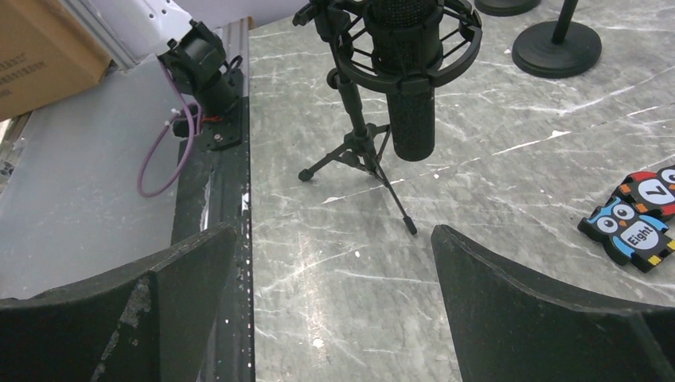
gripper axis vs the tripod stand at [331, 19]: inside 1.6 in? Yes
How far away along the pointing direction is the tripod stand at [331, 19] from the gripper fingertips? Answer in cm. 16.0
